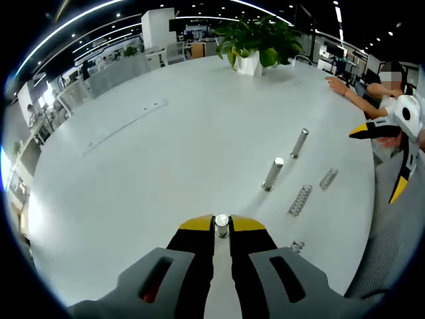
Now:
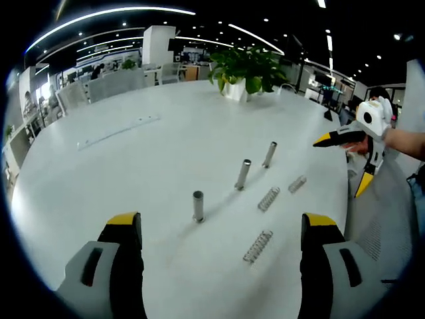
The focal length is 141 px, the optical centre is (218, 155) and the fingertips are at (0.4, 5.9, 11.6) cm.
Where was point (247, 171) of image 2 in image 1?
[278, 172]
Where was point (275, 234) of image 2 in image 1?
[307, 245]
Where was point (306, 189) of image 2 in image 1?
[337, 183]
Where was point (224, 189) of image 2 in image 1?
[249, 189]
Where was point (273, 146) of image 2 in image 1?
[304, 134]
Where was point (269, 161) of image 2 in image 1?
[298, 151]
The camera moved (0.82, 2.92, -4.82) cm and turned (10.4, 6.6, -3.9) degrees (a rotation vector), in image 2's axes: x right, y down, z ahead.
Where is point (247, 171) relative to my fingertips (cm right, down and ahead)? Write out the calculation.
In image 1: (278, 172)
Lens distortion: small
Without the rotation = (278, 172) rotated by (-10.4, -6.6, 3.9) degrees = (259, 201)
Parallax in y = 201 − 171 = 30 px
Pixels from centre = 201 − 155 = 46 px
Depth = (focal length × move down − pixels from centre × move ahead) ÷ parallax = (141 × 2.92 − 46 × (-4.82)) ÷ 30 = (411.72 − (-221.72)) ÷ 30 = 633.44 ÷ 30 = 21.1 cm
Right of the camera = (x − centre x) × depth ÷ focal length = (247 − 218) × 21.1 ÷ 141 = 4.3 cm
Down from the camera = (y − centre y) × depth ÷ focal length = (171 − 155) × 21.1 ÷ 141 = 2.4 cm
Offset = (right, down, depth) − fingertips = (4.3, 2.4, 21.1) − (0.4, 5.9, 11.6) = (3.9, -3.5, 9.5) cm
Between the fingers? no
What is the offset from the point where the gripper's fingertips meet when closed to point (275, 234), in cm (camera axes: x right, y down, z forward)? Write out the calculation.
In image 1: (307, 245)
Lens distortion: too large to triangulate
Estimated depth ≈ 16.6 cm
Right of the camera ≈ 8.2 cm
Down from the camera ≈ 11.4 cm
Offset = (right, down, depth) − fingertips = (8.2, 11.4, 16.6) − (0.4, 5.9, 11.6) = (7.8, 5.5, 5.0) cm
Between the fingers? no
